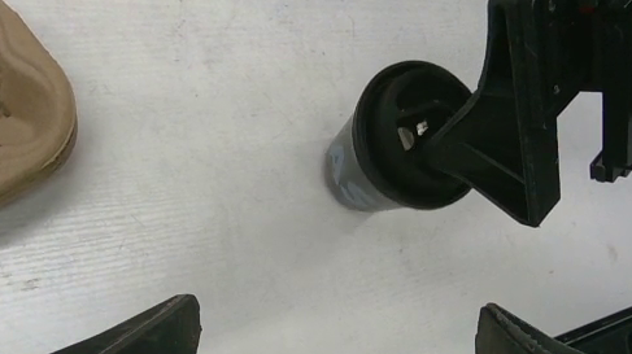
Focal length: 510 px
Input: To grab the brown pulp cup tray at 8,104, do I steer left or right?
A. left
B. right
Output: A
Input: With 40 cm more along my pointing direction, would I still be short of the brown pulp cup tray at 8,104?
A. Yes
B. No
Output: B
